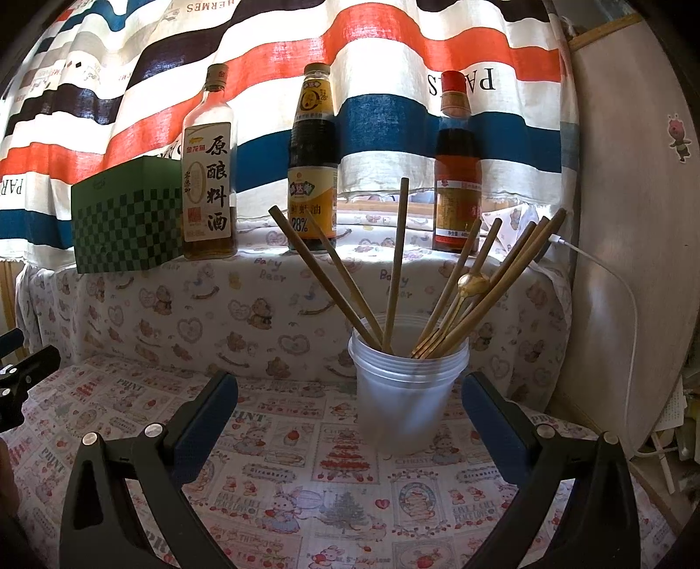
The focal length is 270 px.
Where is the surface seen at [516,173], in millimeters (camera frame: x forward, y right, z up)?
(260, 206, 150)

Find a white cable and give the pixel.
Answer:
[634,321]

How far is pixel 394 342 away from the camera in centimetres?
25.1

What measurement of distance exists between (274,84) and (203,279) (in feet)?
0.86

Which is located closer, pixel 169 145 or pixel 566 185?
pixel 566 185

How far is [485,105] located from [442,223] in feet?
0.56

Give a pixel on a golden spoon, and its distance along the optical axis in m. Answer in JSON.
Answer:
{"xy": [473, 282], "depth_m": 0.191}

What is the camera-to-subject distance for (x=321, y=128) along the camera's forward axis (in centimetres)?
26.1

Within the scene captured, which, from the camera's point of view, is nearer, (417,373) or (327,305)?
(417,373)

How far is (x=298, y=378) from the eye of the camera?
1.014 feet

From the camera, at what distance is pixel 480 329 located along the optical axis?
29.7 centimetres

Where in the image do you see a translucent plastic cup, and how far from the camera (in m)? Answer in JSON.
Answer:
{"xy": [404, 394], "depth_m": 0.178}

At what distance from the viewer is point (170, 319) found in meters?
0.28

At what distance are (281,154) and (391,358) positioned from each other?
0.28m

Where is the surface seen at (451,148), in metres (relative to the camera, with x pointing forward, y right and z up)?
(0.283, 0.128, 0.185)

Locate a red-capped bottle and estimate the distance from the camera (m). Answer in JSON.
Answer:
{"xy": [457, 174], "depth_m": 0.285}

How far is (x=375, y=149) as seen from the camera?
0.775ft

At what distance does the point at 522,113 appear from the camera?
0.23m

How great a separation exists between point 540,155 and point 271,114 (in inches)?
14.27

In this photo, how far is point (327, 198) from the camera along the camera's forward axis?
287 mm

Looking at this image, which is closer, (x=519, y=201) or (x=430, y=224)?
(x=519, y=201)
